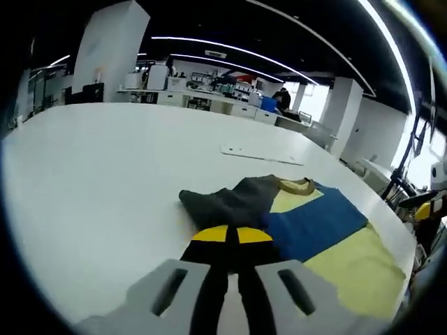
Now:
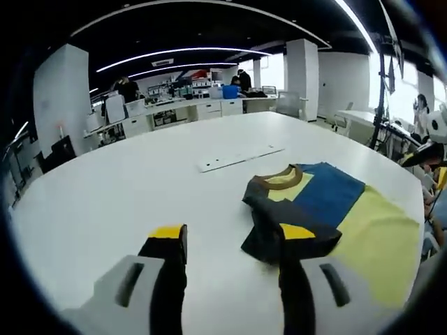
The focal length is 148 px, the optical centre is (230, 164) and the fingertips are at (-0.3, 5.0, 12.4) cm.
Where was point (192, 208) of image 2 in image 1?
[203, 176]
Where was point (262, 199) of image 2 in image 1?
[270, 195]
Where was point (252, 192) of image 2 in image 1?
[264, 184]
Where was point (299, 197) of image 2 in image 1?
[304, 207]
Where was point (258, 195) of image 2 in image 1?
[269, 190]
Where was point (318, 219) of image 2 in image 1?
[317, 231]
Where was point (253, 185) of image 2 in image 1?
[267, 180]
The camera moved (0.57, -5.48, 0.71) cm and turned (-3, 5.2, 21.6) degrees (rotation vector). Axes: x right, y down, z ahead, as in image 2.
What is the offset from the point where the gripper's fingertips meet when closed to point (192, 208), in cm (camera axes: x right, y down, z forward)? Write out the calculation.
In image 1: (203, 176)
Lens distortion: too large to triangulate
Depth ~ 27.2 cm
Right of the camera ~ -7.3 cm
Down from the camera ~ 8.4 cm
Offset = (right, down, depth) - fingertips = (-7.3, 8.4, 27.2) - (-0.3, 5.0, 12.4) = (-7.0, 3.4, 14.8) cm
Between the fingers? no
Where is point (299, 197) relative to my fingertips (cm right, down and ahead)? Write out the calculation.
In image 1: (304, 207)
Lens distortion: too large to triangulate
Depth ~ 27.0 cm
Right of the camera ~ 14.1 cm
Down from the camera ~ 6.7 cm
Offset = (right, down, depth) - fingertips = (14.1, 6.7, 27.0) - (-0.3, 5.0, 12.4) = (14.4, 1.7, 14.6) cm
Between the fingers? no
